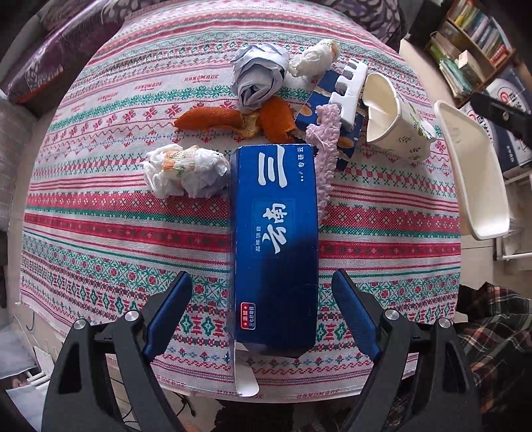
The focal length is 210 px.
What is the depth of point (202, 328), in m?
0.143
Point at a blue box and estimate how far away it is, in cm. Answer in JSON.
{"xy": [272, 309], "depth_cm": 8.9}
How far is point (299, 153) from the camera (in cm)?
10.1
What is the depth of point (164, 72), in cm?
18.4
